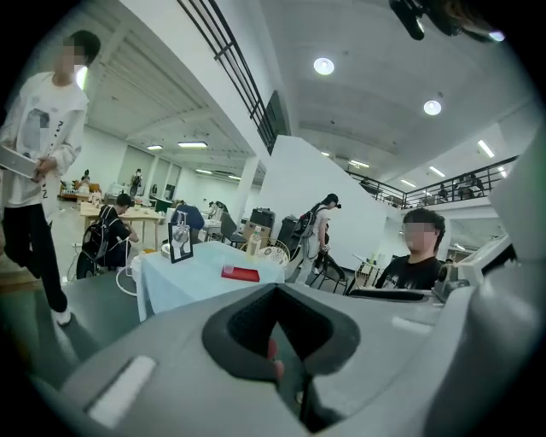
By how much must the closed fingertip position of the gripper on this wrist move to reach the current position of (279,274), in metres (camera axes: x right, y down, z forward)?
(0.024, 0.301, 0.689)

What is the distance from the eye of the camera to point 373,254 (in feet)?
4.782

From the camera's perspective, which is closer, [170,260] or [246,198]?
[170,260]

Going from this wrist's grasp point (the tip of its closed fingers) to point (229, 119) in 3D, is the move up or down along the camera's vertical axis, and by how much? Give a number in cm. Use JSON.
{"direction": "up", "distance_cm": 169.5}

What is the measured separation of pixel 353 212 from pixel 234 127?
3.501m

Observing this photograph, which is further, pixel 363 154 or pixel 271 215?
pixel 363 154

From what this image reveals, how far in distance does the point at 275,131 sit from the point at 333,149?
3359 mm

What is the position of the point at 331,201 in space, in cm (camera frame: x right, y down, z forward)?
(87.3, -29.2, 187.2)

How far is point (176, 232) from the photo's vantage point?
1.475 feet

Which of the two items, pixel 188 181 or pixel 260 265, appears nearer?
pixel 260 265

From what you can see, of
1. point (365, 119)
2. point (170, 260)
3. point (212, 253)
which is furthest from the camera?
point (365, 119)

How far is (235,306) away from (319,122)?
259.97 inches

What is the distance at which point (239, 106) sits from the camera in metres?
1.769

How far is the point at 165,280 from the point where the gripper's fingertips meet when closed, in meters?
0.561

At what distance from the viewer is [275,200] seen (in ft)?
11.871

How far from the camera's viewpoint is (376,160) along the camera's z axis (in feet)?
16.482

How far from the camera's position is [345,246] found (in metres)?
3.260

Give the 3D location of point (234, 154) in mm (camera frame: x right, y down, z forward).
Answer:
(-1222, -1977, 3571)

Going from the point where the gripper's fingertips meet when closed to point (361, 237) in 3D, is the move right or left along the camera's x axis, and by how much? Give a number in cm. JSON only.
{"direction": "right", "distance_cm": 242.1}

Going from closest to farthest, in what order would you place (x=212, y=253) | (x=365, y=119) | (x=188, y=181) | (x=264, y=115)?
(x=212, y=253), (x=264, y=115), (x=365, y=119), (x=188, y=181)

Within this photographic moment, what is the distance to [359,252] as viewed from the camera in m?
3.188

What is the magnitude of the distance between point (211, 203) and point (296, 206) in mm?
3559

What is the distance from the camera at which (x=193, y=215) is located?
4.750ft

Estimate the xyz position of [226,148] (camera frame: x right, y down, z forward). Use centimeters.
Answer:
(-143.0, -214.6, 342.0)

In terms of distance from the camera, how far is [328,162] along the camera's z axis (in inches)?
132.86

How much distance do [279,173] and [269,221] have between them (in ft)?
5.011

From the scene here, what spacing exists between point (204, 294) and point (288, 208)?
3.244 metres
